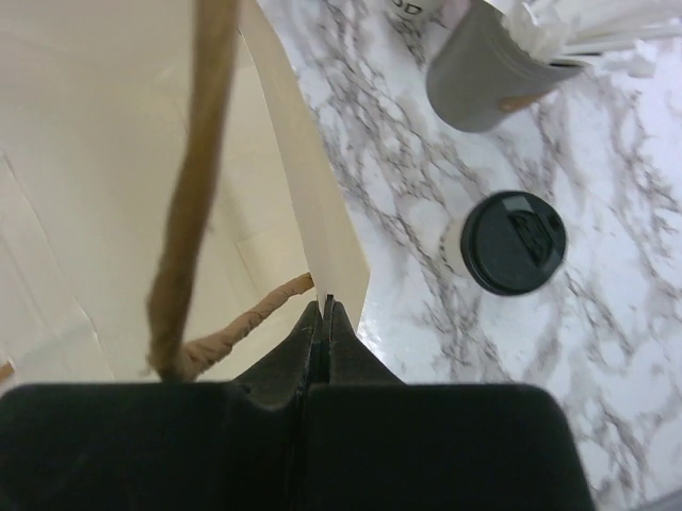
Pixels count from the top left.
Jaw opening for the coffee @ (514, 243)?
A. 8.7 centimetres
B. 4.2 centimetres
A
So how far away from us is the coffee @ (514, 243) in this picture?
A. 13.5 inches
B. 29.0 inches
A
